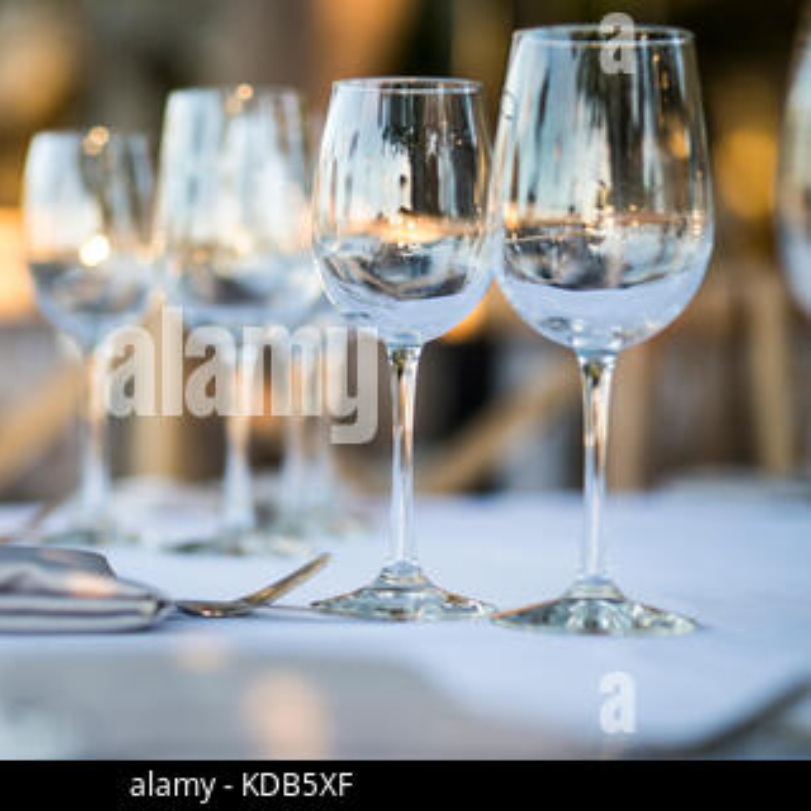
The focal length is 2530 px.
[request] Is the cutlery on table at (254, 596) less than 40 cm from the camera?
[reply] No.
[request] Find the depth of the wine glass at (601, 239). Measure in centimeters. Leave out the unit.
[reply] 91.9
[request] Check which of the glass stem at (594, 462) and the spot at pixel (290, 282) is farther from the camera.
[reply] spot at pixel (290, 282)
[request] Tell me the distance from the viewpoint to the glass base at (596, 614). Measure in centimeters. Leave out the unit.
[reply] 93.4
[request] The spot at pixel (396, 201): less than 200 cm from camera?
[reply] Yes.
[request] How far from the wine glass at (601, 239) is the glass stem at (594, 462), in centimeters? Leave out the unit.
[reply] 8.6
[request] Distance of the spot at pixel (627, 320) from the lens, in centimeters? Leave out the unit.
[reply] 93.6
